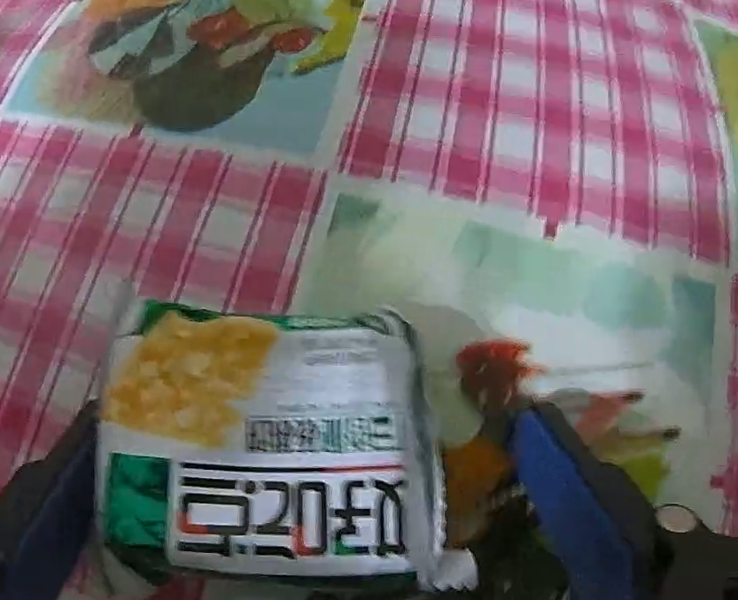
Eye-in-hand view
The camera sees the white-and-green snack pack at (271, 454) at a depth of 0.09 m.
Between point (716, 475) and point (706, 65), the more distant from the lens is point (706, 65).
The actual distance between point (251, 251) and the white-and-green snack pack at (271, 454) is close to 0.06 m.
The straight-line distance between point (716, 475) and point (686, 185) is 0.08 m.
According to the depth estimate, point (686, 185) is 0.14 m from the camera.
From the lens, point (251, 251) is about 0.13 m away.
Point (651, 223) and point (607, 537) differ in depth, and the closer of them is point (607, 537).
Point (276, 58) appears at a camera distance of 0.16 m.
